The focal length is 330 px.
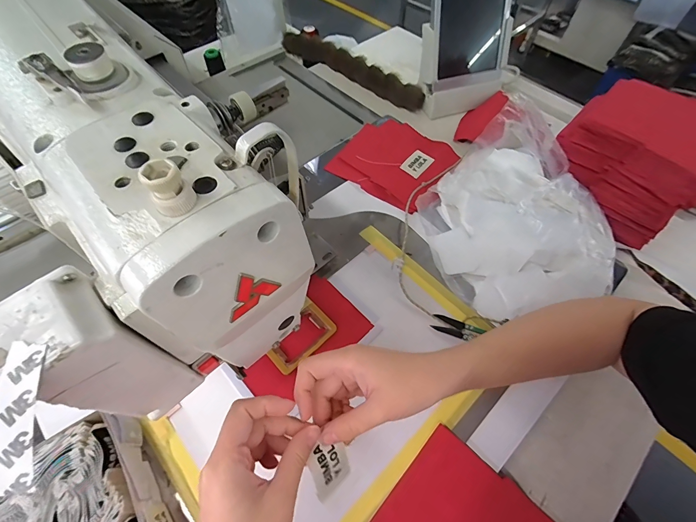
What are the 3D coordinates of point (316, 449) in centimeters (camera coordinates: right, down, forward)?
(-2.4, 14.8, 26.2)

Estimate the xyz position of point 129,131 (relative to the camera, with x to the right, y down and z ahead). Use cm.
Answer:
(-12.9, -7.6, 19.8)

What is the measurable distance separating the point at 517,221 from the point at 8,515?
60.7 centimetres

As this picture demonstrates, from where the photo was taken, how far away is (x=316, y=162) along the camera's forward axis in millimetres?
538

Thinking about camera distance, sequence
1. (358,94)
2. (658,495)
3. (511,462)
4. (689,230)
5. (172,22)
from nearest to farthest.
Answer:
(511,462)
(658,495)
(689,230)
(358,94)
(172,22)

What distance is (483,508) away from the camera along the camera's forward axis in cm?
32.1

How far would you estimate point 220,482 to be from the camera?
205 millimetres

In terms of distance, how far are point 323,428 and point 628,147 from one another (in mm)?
498

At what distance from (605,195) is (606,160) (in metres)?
0.05

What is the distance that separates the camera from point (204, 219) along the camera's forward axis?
0.17 m

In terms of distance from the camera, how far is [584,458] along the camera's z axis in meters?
0.36

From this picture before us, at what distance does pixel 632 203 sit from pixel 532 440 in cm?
34.6

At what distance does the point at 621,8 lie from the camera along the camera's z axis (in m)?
1.87

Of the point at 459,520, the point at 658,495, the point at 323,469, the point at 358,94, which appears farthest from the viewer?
the point at 358,94

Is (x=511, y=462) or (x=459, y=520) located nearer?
(x=459, y=520)

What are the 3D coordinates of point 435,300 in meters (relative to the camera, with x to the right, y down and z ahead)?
(0.112, 0.050, 0.429)

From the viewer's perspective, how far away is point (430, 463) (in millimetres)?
338

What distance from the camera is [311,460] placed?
0.845ft

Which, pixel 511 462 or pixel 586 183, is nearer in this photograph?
pixel 511 462

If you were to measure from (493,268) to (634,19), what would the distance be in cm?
237.3

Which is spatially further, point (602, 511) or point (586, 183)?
point (586, 183)

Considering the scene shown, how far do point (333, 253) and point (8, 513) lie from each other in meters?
0.39

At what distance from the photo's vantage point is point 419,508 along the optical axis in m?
0.32
